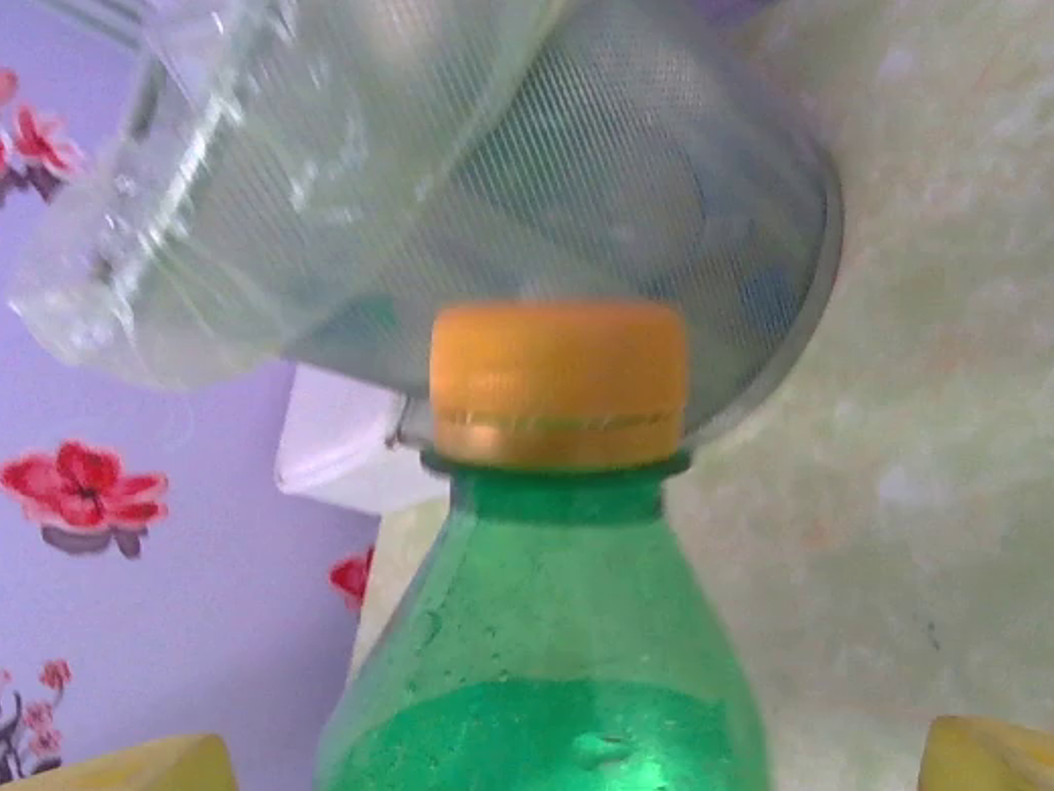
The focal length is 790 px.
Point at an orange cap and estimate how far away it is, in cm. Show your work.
Position in the image: (540, 384)
Opposite edges: (558, 303), (558, 467)
Apparent span = 467 - 303 = 164 px
Actual span: about 1.8 cm
Distance = focal length * actual span / apparent span = 790 * 1.8 / 164 = 8.7 cm
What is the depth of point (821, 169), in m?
0.39
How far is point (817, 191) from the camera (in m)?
0.38
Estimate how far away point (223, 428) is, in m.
0.69
